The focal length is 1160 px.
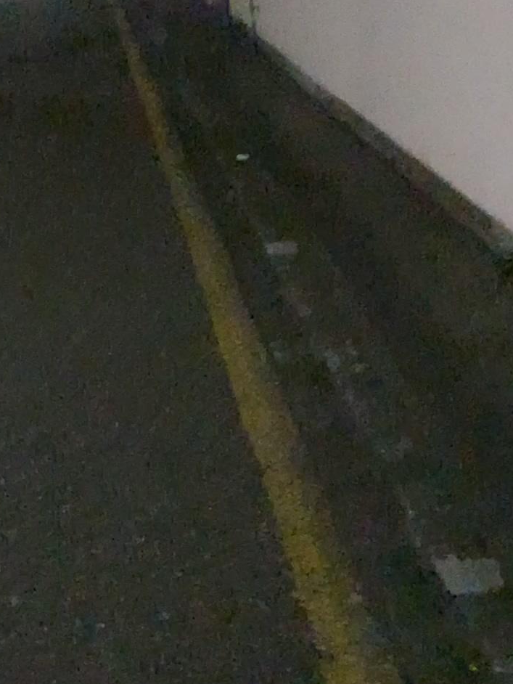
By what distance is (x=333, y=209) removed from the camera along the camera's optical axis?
4.67 metres

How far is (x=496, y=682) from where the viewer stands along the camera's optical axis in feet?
6.64

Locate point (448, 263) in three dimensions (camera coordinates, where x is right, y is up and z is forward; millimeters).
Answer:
(648, 266, 3937)

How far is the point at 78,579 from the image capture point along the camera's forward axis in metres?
2.43

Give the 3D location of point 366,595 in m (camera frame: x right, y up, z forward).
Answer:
(0.22, -0.51, 2.33)

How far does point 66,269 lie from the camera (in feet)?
14.1

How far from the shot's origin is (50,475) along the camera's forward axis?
9.36 ft

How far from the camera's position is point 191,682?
210 centimetres

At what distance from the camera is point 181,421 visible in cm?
310

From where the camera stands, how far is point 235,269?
4.18 m

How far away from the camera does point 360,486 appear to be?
2.69 m

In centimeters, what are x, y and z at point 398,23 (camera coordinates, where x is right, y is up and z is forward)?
(61, 136, 492)
